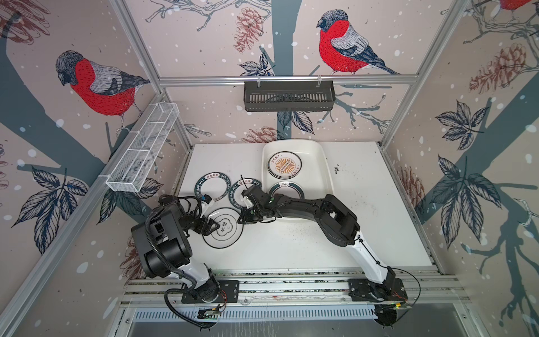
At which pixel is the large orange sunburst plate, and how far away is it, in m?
(282, 165), 1.103 m
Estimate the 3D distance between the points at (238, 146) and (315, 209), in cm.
78.8
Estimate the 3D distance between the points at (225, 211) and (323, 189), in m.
0.485
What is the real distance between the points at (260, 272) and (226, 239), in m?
0.194
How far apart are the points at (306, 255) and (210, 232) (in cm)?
40.4
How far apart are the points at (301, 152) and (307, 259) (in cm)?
58.0
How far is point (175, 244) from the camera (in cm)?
46.6
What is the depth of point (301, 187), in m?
1.024
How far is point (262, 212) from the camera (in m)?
0.759
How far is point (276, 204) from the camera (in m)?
0.713
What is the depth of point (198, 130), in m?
1.210
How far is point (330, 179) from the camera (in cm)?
96.4
